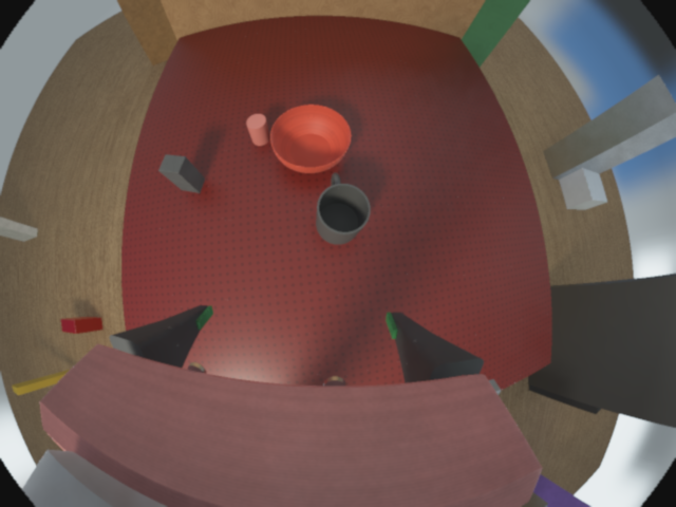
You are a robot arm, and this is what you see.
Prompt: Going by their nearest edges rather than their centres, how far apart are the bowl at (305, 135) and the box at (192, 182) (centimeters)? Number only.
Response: 15.6

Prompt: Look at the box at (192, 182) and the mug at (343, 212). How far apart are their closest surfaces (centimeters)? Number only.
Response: 25.4

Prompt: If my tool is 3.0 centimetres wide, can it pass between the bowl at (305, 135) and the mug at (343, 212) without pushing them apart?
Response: No

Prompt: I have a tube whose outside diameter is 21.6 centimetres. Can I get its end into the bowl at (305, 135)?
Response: No

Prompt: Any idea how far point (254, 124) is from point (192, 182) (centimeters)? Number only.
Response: 16.4

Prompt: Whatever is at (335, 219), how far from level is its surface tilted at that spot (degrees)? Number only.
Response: 0

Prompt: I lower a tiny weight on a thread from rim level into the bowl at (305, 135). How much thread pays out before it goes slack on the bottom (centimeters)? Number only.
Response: 6.0

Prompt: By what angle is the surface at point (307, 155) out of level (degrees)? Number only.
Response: 0

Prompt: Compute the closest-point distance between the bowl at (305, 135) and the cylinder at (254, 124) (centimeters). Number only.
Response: 1.9

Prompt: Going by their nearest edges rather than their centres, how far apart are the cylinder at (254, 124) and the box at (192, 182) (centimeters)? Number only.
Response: 12.9

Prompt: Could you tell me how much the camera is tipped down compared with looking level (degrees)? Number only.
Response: 80

